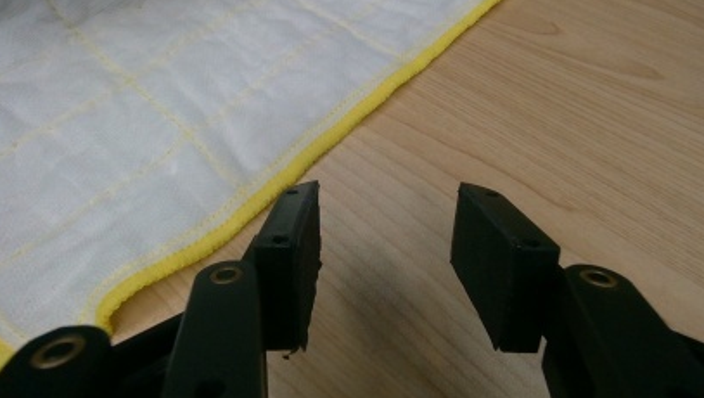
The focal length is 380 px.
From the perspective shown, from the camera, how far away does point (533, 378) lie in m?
0.111

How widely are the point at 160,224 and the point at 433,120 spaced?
115 millimetres

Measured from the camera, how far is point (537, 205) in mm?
140

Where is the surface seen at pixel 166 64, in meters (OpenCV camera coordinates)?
(-0.086, -0.062, 0.174)

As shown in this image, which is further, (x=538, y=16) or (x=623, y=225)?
(x=538, y=16)

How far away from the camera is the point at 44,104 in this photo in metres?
0.161

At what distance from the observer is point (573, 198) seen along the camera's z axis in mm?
142

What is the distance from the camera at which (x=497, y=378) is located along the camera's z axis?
11.1 centimetres

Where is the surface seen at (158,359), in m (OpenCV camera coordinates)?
(-0.034, 0.028, 0.066)

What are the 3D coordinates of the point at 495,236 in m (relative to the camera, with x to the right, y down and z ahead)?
(0.029, 0.008, 0.077)

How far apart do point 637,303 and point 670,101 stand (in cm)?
15.5

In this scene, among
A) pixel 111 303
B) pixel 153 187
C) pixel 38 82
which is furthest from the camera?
pixel 38 82

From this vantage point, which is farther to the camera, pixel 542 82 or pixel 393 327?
pixel 542 82

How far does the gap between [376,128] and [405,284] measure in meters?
0.067

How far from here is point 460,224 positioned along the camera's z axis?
95 mm

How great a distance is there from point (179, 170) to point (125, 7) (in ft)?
0.377

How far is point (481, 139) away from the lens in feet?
0.509

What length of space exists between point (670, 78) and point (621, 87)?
2.6 centimetres

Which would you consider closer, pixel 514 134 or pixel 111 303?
pixel 111 303

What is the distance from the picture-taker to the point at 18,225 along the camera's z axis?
13.2cm

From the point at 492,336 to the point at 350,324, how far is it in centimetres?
5.1

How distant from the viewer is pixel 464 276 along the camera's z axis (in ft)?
0.304

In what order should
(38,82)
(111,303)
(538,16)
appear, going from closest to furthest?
(111,303), (38,82), (538,16)
